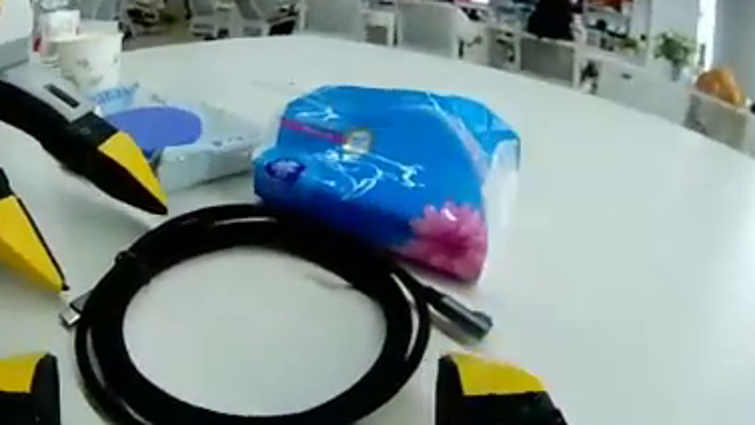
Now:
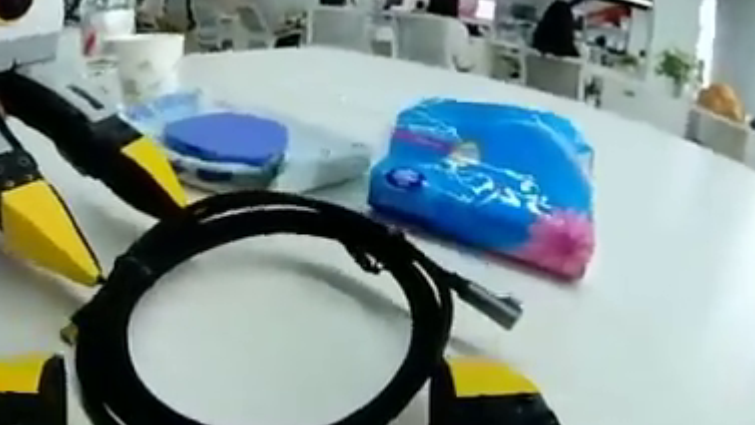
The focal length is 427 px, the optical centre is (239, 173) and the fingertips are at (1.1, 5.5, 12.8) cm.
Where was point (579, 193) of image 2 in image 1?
[473, 186]
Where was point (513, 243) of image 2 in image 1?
[397, 239]
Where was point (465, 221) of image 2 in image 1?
[344, 215]
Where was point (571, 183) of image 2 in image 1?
[466, 174]
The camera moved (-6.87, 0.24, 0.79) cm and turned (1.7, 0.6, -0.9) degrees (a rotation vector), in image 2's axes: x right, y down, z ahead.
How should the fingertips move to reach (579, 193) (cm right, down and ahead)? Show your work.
Match in image 1: (473, 186)
Lens distortion: too large to triangulate
Estimated depth ≈ 16.8 cm
Right of the camera ≈ 17.5 cm
Down from the camera ≈ 1.1 cm
From the fingertips = (right, down, depth) − fingertips = (17.5, 1.1, 16.8) − (1.1, 5.5, 12.8) = (16.4, -4.4, 4.0) cm
Would the fingertips close on that exact spot? no
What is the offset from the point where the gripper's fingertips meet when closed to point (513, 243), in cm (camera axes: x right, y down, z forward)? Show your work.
Match in image 1: (397, 239)
Lens distortion: too large to triangulate
Estimated depth ≈ 18.5 cm
Right of the camera ≈ 14.1 cm
Down from the camera ≈ 3.6 cm
From the fingertips = (right, down, depth) − fingertips = (14.1, 3.6, 18.5) − (1.1, 5.5, 12.8) = (13.0, -1.9, 5.7) cm
Would the fingertips close on that exact spot? no
